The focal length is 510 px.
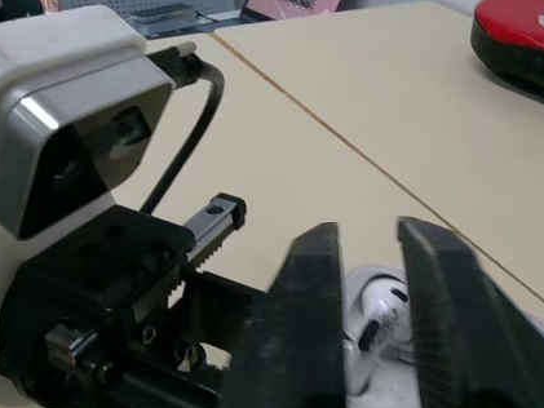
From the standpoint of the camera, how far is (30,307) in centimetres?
13.8

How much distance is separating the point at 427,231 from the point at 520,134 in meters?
0.411

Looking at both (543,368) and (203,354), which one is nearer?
(543,368)

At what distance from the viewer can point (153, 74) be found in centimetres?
12.7

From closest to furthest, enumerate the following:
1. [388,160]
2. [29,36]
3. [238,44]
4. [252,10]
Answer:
[29,36] < [388,160] < [238,44] < [252,10]

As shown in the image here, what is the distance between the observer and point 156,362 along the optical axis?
0.137m

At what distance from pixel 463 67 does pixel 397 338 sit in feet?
1.773

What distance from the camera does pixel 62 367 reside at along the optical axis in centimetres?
13.2

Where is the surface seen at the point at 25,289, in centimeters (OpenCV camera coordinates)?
(-6.4, 2.2, 13.9)

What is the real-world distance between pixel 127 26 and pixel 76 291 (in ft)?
0.222

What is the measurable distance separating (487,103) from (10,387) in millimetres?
478

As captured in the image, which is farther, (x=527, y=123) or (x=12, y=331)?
(x=527, y=123)

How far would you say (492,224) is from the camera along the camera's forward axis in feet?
1.107

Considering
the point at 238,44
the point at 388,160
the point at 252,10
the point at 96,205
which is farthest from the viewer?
the point at 252,10

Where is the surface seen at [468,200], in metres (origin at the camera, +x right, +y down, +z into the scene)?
(0.145, -0.002, 0.359)

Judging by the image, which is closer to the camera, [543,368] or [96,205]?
[543,368]

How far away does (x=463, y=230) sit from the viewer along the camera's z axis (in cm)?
33.3

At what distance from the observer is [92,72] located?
0.116 meters

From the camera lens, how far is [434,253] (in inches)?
3.08

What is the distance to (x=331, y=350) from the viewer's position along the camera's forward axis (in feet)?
0.208

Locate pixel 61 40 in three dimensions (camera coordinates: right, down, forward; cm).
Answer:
(-4.6, -3.6, 11.3)

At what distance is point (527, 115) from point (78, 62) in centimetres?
46.7

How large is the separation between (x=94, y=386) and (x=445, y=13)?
0.775 m
